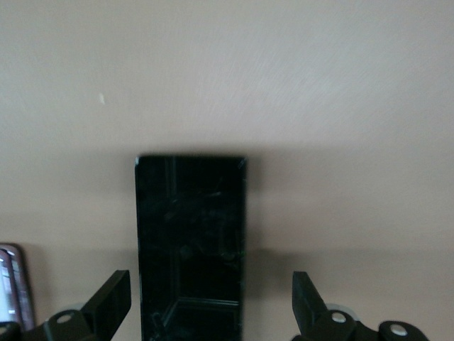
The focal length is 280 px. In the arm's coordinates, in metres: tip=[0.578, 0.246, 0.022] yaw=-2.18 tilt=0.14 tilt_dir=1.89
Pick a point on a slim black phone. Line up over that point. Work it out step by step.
Slim black phone: at (191, 198)
Going straight down, the gripper lands at: (214, 268)
Error right in the picture ≈ -0.013 m
Error up in the picture ≈ 0.046 m
Picture right, in the arm's axes = (cos(yaw), sin(yaw)) = (cos(-2.18), sin(-2.18)) = (-0.572, -0.820)
Picture up, in the arm's axes = (-sin(yaw), cos(yaw)) = (0.820, -0.572)
Move = error right × picture right + error up × picture up = -0.013 × (-0.572, -0.820) + 0.046 × (0.820, -0.572) = (0.045, -0.016) m
Target = tip + move = (0.578, 0.246) + (0.045, -0.016) = (0.623, 0.230) m
Length of the move = √(0.045² + (-0.016)²) = 0.048 m
Lined up already (within 0.02 m)? 0.048 ≥ 0.02, so no
